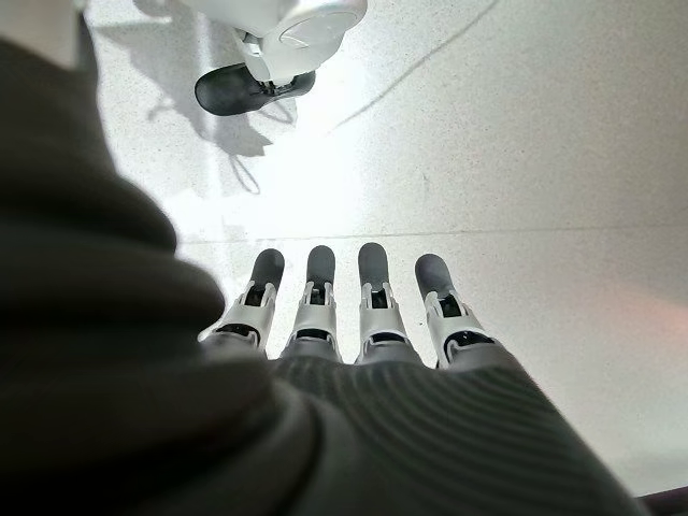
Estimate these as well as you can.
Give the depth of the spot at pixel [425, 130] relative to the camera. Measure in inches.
20.0 in
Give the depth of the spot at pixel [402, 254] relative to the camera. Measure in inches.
22.2 in
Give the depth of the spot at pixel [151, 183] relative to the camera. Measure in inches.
19.0 in
